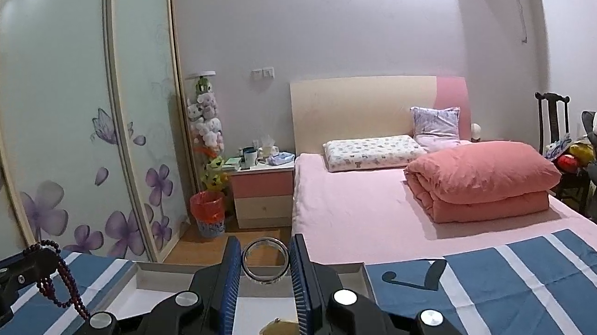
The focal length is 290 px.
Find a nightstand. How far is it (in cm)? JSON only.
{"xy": [262, 190], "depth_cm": 197.2}
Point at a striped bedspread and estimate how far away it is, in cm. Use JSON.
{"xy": [496, 292], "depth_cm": 25.2}
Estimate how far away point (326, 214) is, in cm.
122.3
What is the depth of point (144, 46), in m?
1.663
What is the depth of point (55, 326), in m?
0.273
